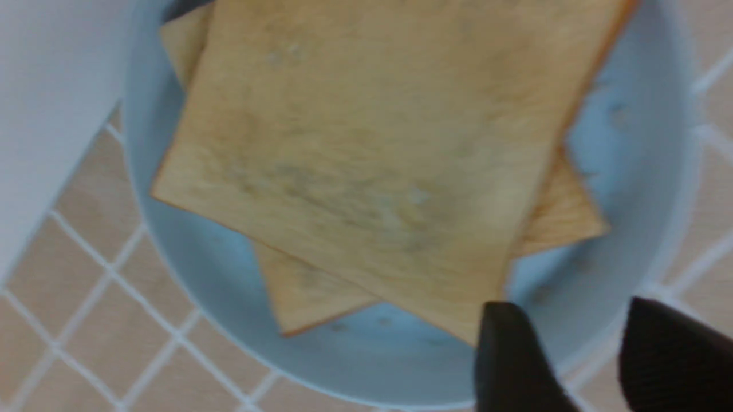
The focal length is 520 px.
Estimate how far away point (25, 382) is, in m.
0.238
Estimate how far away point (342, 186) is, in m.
0.166
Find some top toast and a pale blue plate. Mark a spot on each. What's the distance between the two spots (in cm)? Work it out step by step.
Top toast: pixel (371, 143), depth: about 16.5 cm
Pale blue plate: pixel (630, 143), depth: about 16.8 cm
Difference across the image: about 8.3 cm
Depth difference = 16.8 - 16.5 = 0.3 cm
Distance = sqrt(difference across the image^2 + depth difference^2) = sqrt(8.3^2 + 0.3^2) = 8.3 cm
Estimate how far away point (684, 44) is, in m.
0.162
